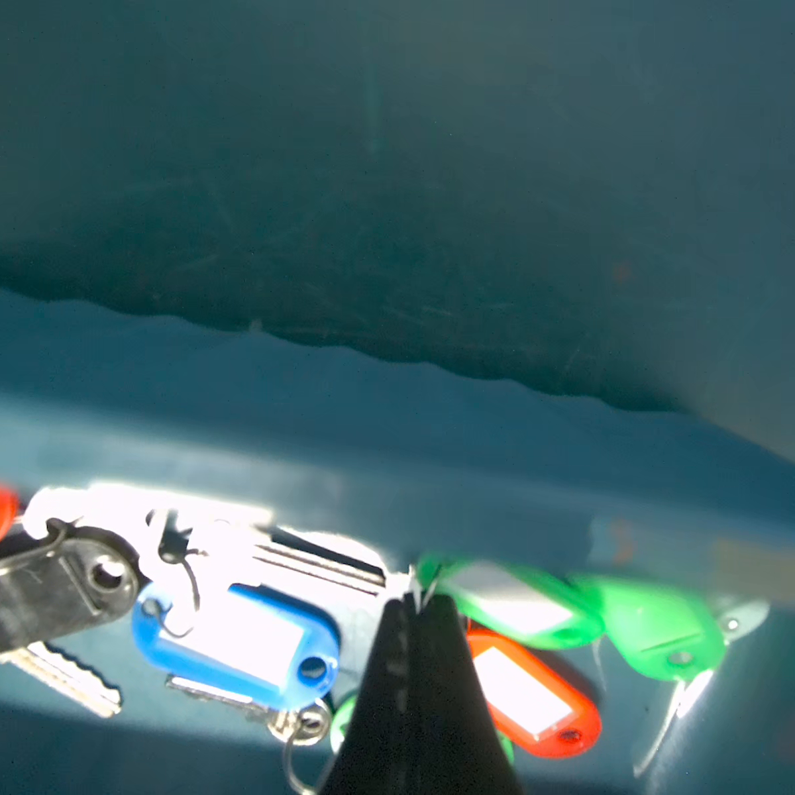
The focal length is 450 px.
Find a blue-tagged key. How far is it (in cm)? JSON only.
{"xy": [256, 647], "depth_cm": 10.1}
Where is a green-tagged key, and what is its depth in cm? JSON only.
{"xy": [516, 600], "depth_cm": 8.7}
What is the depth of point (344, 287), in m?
0.09
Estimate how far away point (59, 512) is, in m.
0.09
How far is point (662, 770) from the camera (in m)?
0.12
